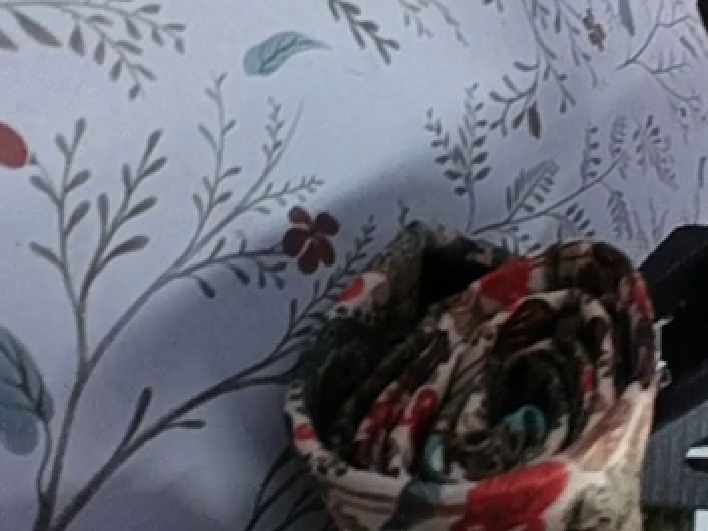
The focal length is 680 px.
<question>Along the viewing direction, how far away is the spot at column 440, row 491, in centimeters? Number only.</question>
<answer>8.7</answer>
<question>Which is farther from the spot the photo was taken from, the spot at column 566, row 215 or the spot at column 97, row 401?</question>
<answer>spot at column 566, row 215</answer>
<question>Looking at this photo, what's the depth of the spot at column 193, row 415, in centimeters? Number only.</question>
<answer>11.1</answer>
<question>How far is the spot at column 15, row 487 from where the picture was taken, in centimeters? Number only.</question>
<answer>8.8</answer>
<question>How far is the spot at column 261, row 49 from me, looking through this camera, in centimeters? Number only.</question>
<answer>13.2</answer>
